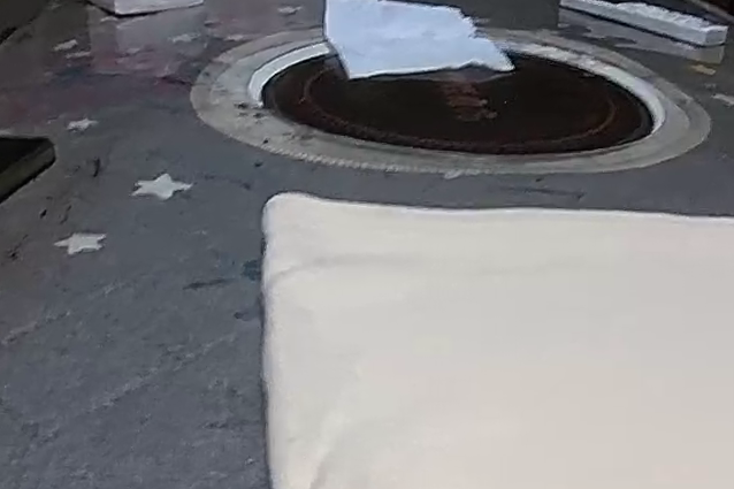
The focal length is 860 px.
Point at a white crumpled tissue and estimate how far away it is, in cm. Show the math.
Pixel: (408, 35)
Opposite edges: (322, 34), (504, 48)
Size in the image = sqrt((504 - 322)^2 + (48 - 34)^2) = 183 px
Physical size: about 13.1 cm
Depth = focal length * physical size / size in the image = 860 * 13.1 / 183 = 61.6 cm
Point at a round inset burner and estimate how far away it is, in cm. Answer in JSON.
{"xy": [455, 104], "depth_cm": 48.9}
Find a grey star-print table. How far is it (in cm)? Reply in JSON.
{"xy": [29, 391], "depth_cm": 24.3}
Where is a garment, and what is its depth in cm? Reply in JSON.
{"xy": [627, 391], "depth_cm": 24.4}
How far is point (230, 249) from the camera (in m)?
0.320
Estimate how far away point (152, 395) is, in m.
0.244
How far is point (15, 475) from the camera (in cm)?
21.3
